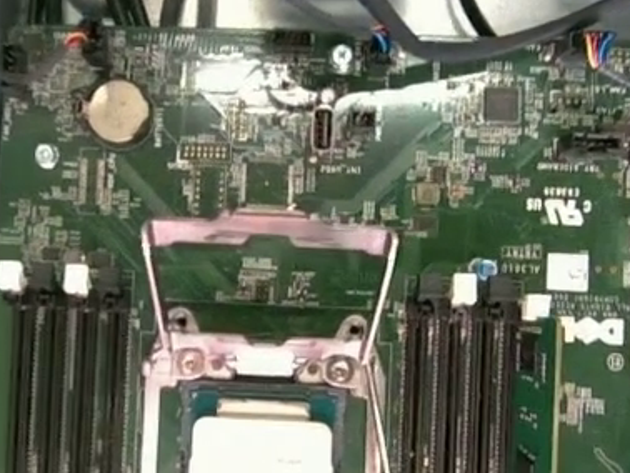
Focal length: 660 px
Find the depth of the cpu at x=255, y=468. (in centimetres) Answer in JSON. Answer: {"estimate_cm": 19.7}
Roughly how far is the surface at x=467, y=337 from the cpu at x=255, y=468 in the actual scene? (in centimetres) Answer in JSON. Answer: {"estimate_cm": 7.7}
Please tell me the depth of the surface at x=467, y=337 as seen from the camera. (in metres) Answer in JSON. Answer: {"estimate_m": 0.209}
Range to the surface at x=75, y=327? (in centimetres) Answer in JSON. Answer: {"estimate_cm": 20.0}
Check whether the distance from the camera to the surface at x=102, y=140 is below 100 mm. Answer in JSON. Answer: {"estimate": false}
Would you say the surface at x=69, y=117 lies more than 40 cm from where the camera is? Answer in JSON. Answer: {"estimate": false}
